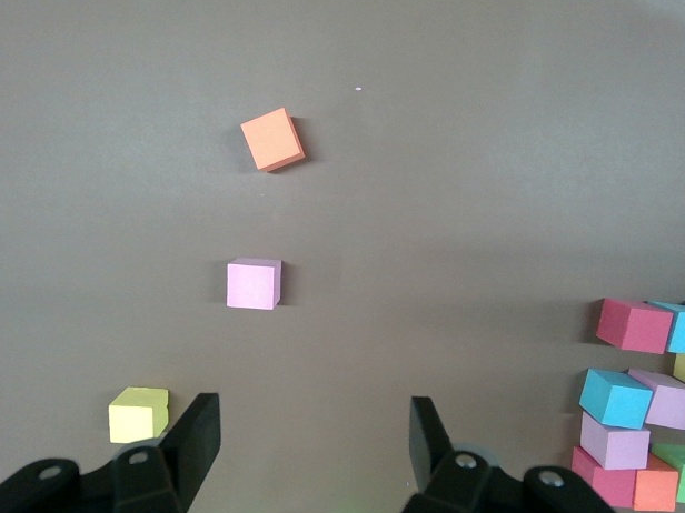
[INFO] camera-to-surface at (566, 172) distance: 61 cm
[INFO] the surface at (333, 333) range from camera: 65 cm
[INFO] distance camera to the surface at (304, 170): 61 cm
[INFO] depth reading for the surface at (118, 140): 61 cm
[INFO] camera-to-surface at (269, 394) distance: 66 cm
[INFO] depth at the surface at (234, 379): 66 cm
